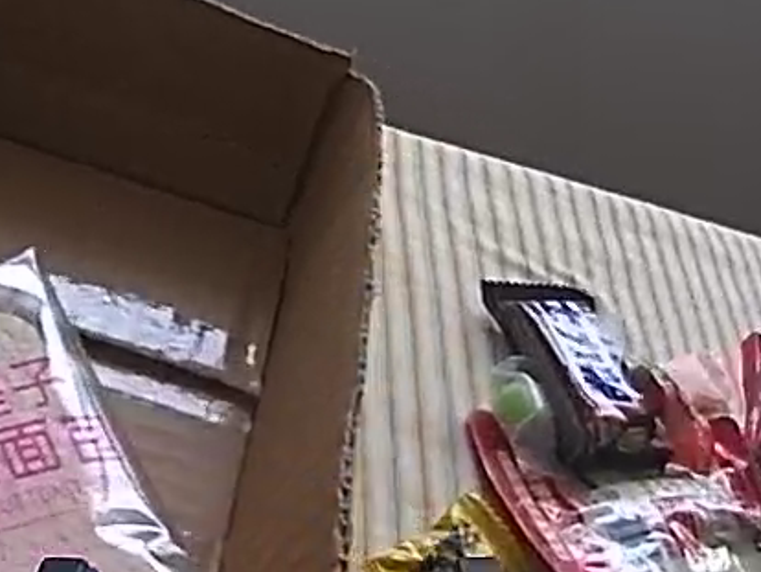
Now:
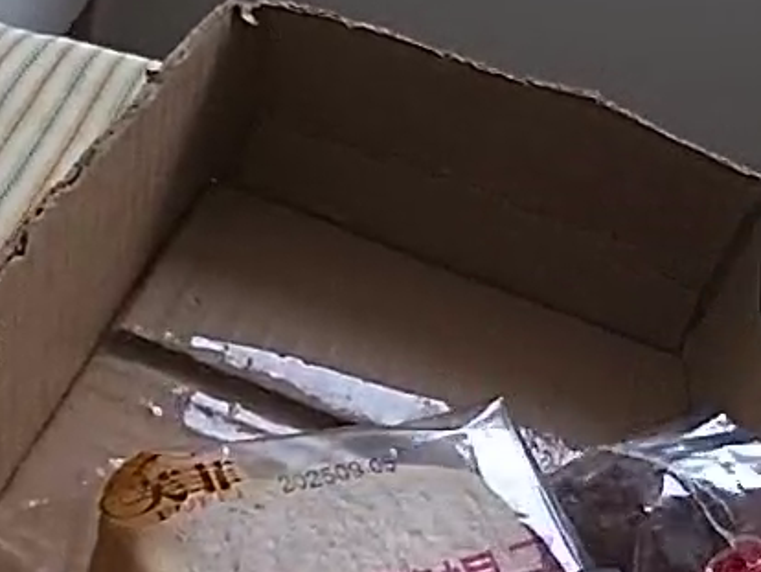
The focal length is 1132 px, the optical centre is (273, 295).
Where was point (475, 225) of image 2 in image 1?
[83, 115]
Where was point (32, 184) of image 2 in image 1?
out of view
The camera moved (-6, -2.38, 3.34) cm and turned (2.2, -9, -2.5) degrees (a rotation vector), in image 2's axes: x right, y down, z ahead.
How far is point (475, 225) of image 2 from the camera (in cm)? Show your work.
Same point in image 1: (83, 115)
Lens distortion: small
Without the rotation = (83, 115) rotated by (-2.2, 9, 2.5) degrees = (270, 157)
Shift in x = 270 - 475 = -205 px
Pixels from centre = 270 - 273 = -3 px
Depth = (focal length * move right - pixels from centre * move ahead) / shift = (1132 * (-6) - (-3) * 3.34) / (-205) = (-6792 - (-10.02)) / (-205) = -6781.98 / (-205) = 33.1 cm
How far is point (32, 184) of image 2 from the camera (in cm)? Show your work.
Same point in image 1: out of view, so can't triangulate
Estimated depth ~ 31.9 cm
